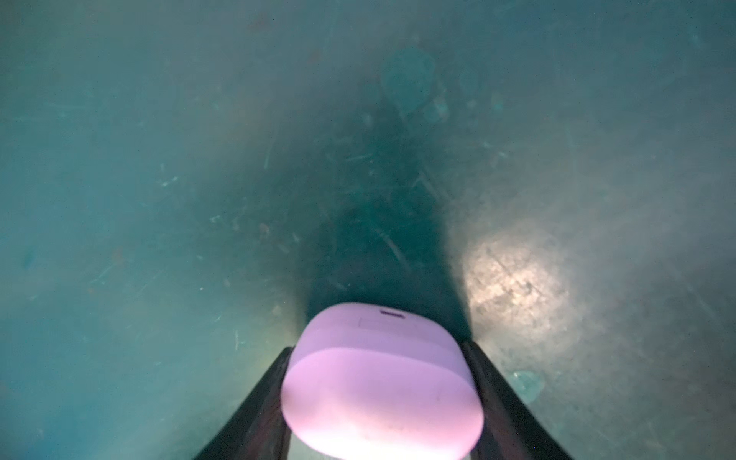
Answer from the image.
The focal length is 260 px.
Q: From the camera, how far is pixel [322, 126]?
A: 7.6 centimeters
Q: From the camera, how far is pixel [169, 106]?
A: 7.9 centimeters
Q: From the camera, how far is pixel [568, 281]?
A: 8.0 centimeters
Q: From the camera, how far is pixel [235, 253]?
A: 9.1 centimeters
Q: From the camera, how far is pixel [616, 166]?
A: 7.0 centimeters
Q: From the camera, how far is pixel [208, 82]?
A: 7.5 centimeters
